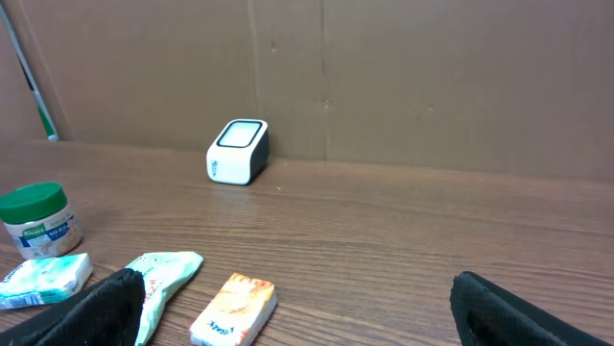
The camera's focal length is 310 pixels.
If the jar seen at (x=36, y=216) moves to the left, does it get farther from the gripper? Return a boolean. True
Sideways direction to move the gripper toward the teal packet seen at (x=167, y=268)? Left
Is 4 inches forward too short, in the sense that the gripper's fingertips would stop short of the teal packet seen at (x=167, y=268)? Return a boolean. True
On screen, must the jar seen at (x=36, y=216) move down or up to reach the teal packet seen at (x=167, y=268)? Down
